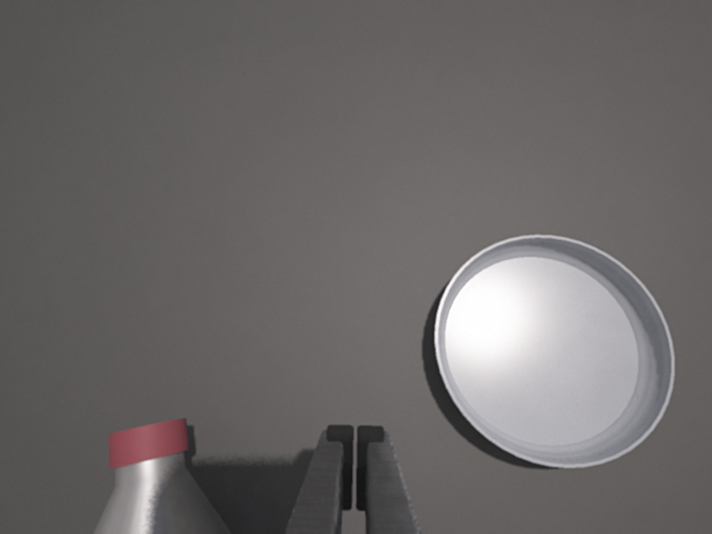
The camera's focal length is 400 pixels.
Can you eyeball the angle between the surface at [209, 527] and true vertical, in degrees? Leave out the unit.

8

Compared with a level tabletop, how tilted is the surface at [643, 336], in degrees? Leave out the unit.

56

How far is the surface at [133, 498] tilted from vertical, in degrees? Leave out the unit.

62

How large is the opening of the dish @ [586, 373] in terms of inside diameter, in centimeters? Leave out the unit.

10.2

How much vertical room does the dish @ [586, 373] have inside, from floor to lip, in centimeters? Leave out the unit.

1.5

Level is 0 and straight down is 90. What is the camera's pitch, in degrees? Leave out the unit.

73

